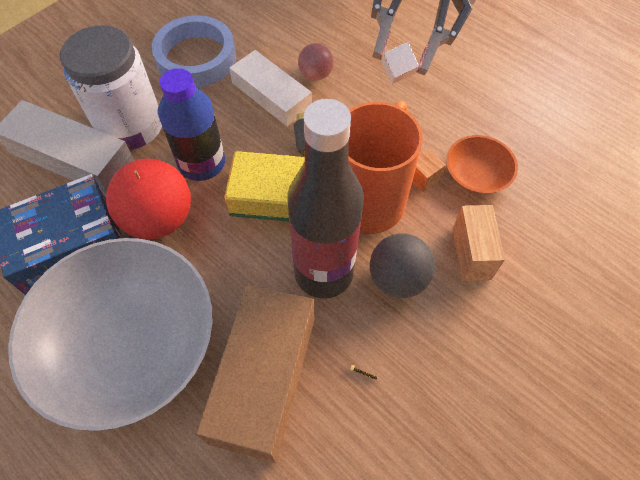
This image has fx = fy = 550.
Measure how far the spot at pixel 149,204 and the sponge at 261,185 are from each other. Use centimeters. Reply in plain English.
Somewhere around 11.1 cm.

How far would I have to move to get from the bottle at 190,126 to the spot at pixel 67,305 in a straight line in centimeters? Reply in plain English.
My estimate is 20.4 cm.

Depth of the spot at pixel 295,139 from the viewer in centimeters? Reply in plain English.
Around 61.6 cm.

Camera distance of the sponge at 261,185 in centimeters? Reply in plain English.
55.9 cm or so.

Where along the depth axis is the spot at pixel 42,283, counting from the camera in centimeters? Reply in plain English.
Approximately 49.6 cm.

Let me check the distance from the block at 399,63 to the spot at pixel 295,139. Use centimeters. Reply in plain English.
Looks like 13.8 cm.

How far away from the viewer does the bottle at 190,126 sit in centimeters? Reply in plain English.
I'd say 52.8 cm.

Let me know the depth of the block at 399,63. Use centimeters. Reply in plain English.
56.6 cm from the camera.

